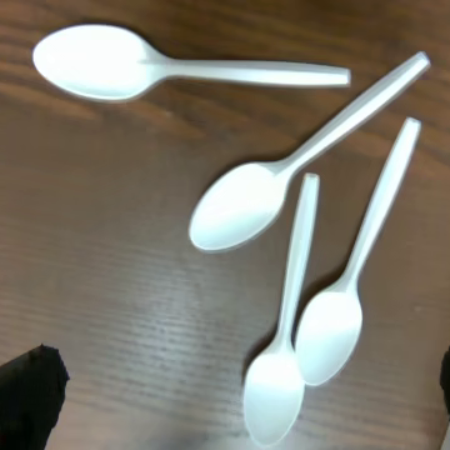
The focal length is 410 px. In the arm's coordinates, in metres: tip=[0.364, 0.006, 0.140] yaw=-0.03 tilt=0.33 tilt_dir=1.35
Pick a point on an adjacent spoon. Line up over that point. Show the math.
Adjacent spoon: at (94, 60)
Spot straight below the gripper: (232, 247)
Gap right in the picture ≈ -0.074 m
Gap up in the picture ≈ 0.103 m
Picture right, in the arm's axes = (cos(yaw), sin(yaw)) = (cos(-0.03), sin(-0.03)) = (1.000, -0.030)
Picture up, in the arm's axes = (-sin(yaw), cos(yaw)) = (0.030, 1.000)
Move = gap right × picture right + gap up × picture up = -0.074 × (1.000, -0.030) + 0.103 × (0.030, 1.000) = (-0.071, 0.105) m
Goal = tip + move = (0.364, 0.006) + (-0.071, 0.105) = (0.293, 0.111) m
Length of the move = √((-0.071)² + 0.105²) = 0.127 m
Lined up already (within 0.02 m)? 0.127 ≥ 0.02, so no
